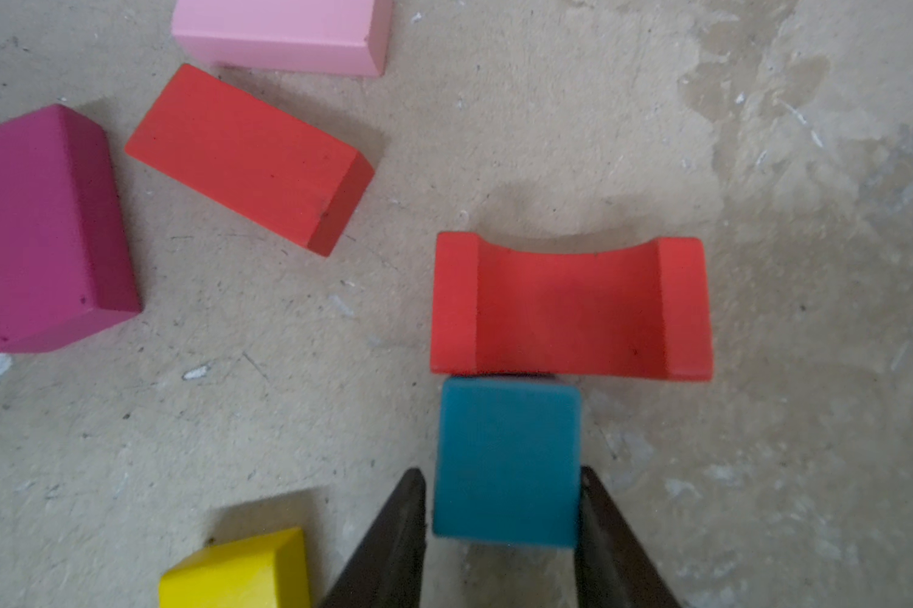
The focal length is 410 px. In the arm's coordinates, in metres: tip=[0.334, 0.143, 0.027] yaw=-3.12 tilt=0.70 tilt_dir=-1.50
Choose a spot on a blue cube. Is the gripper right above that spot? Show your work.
Blue cube: pixel (510, 422)
Spot straight below the gripper: (490, 494)
Error right in the picture ≈ 0.004 m
Error up in the picture ≈ 0.017 m
Picture right, in the arm's axes = (cos(yaw), sin(yaw)) = (cos(-3.12), sin(-3.12)) = (-1.000, -0.022)
Picture up, in the arm's axes = (-sin(yaw), cos(yaw)) = (0.022, -1.000)
Move = error right × picture right + error up × picture up = 0.004 × (-1.000, -0.022) + 0.017 × (0.022, -1.000) = (-0.004, -0.017) m
New position = tip + move = (0.334, 0.143) + (-0.004, -0.017) = (0.330, 0.126) m
Distance to move = √((-0.004)² + (-0.017)²) = 0.017 m
Lined up (within 0.02 m)? 0.017 < 0.02, so yes
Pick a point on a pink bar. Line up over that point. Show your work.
Pink bar: pixel (287, 11)
Spot straight below the gripper: (490, 494)
Error right in the picture ≈ -0.059 m
Error up in the picture ≈ 0.123 m
Picture right, in the arm's axes = (cos(yaw), sin(yaw)) = (cos(-3.12), sin(-3.12)) = (-1.000, -0.022)
Picture up, in the arm's axes = (-sin(yaw), cos(yaw)) = (0.022, -1.000)
Move = error right × picture right + error up × picture up = -0.059 × (-1.000, -0.022) + 0.123 × (0.022, -1.000) = (0.062, -0.122) m
New position = tip + move = (0.334, 0.143) + (0.062, -0.122) = (0.396, 0.021) m
Distance to move = √(0.062² + (-0.122)²) = 0.137 m
Lined up to begin with (within 0.02 m)? 0.137 ≥ 0.02, so no
